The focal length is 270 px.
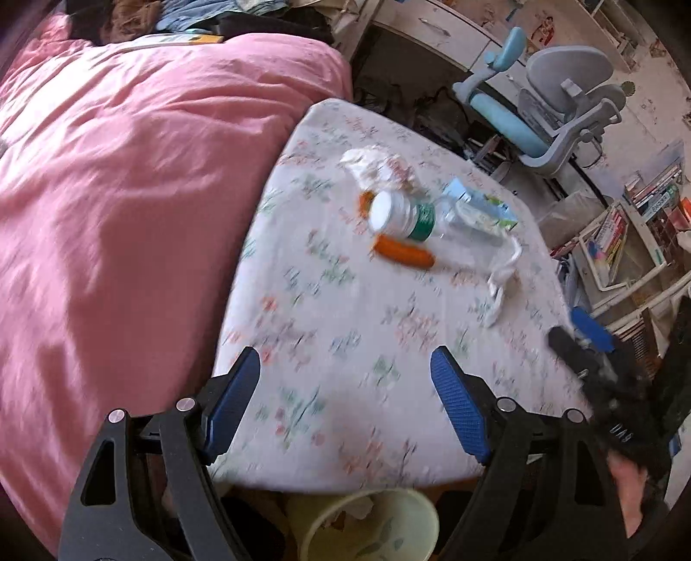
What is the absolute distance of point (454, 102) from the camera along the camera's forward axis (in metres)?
1.216

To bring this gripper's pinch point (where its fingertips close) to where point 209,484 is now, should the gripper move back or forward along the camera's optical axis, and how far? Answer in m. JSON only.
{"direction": "back", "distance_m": 0.084}

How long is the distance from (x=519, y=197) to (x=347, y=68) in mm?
944

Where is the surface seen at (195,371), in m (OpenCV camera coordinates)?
(-0.094, 0.058, 0.147)

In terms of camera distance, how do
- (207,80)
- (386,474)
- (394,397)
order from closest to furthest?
1. (386,474)
2. (394,397)
3. (207,80)

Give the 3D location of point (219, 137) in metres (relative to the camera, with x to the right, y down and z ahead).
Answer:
(-0.114, -0.136, 0.205)

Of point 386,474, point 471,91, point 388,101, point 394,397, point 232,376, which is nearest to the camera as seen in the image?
point 232,376

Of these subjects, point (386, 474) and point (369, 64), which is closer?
point (386, 474)

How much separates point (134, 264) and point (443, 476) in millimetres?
271

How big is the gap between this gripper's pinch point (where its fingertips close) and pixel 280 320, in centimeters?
6.0

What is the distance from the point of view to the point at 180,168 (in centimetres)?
17.3

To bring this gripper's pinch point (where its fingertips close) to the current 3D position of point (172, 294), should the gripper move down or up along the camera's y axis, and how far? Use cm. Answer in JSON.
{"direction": "up", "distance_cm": 2.6}

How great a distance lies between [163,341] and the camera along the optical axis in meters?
0.141

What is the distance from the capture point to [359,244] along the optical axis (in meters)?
0.238

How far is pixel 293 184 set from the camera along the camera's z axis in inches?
9.54

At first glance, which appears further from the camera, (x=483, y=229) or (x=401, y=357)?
(x=483, y=229)

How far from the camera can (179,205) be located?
0.165 m

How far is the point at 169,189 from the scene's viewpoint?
0.161m

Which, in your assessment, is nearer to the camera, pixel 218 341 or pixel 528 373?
pixel 218 341

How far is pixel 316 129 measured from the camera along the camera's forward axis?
308mm

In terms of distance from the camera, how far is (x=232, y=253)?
0.191 metres

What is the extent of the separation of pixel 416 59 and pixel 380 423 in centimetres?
169.9

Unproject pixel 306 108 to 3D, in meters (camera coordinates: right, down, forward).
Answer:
(-0.049, -0.251, 0.326)

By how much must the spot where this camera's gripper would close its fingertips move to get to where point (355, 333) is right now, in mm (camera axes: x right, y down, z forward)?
(11, 4, 62)

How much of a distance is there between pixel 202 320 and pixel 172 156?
0.137m

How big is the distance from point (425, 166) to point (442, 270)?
200 mm

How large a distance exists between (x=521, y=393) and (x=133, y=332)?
359 millimetres
